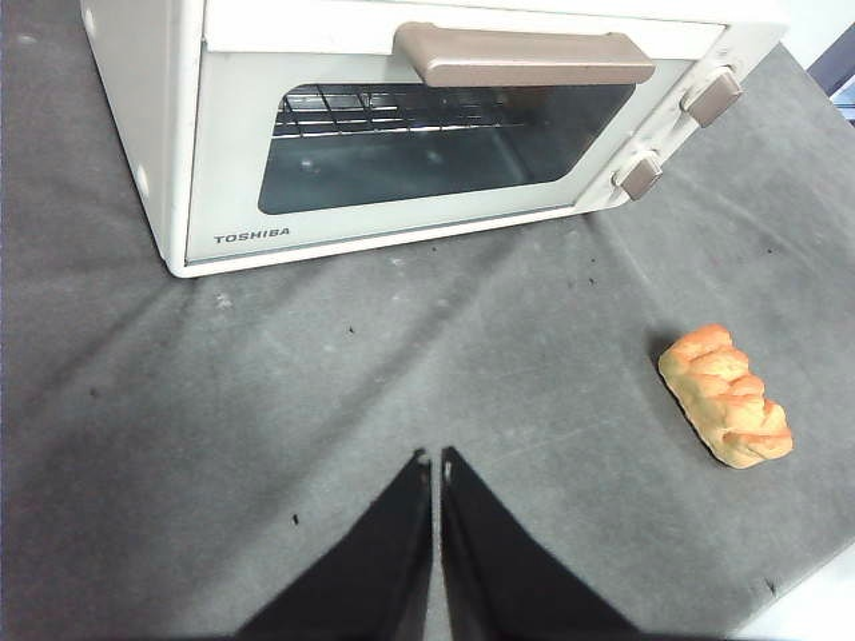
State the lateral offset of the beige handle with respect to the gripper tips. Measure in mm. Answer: right 39
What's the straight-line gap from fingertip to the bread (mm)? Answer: 357
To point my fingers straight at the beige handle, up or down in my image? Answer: up
